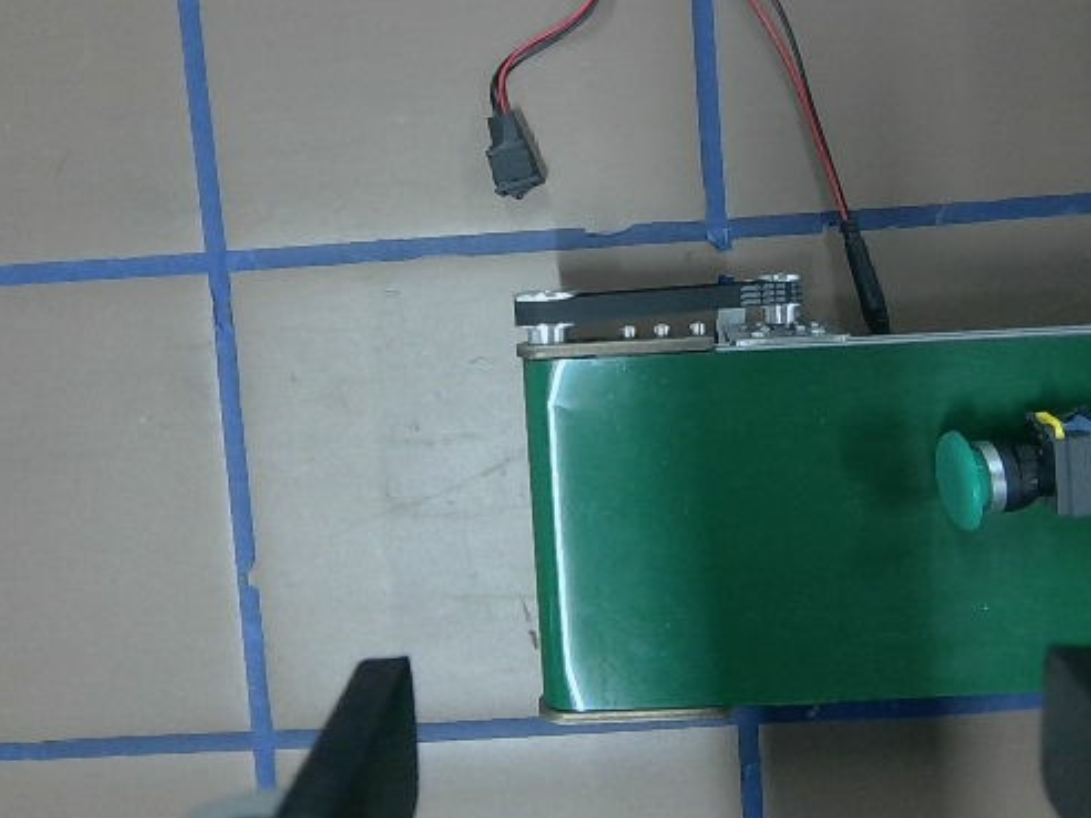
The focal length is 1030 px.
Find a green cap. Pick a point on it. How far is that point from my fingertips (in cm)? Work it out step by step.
Where the fingertips would meet: at (720, 674), depth ≈ 16.0 cm
Green cap: at (961, 473), depth ≈ 39.9 cm
Forward = object depth − fingertip depth = 39.9 − 16.0 = 23.9 cm
Right of the fingertips ≈ 11.2 cm
Down from the fingertips ≈ 0.8 cm
Straight-line distance = √(forward² + right² + down²) = √(23.9² + 11.2² + 0.8²) = 26.4 cm
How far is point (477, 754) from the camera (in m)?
0.507
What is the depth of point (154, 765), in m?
0.511
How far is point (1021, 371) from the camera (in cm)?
41.3
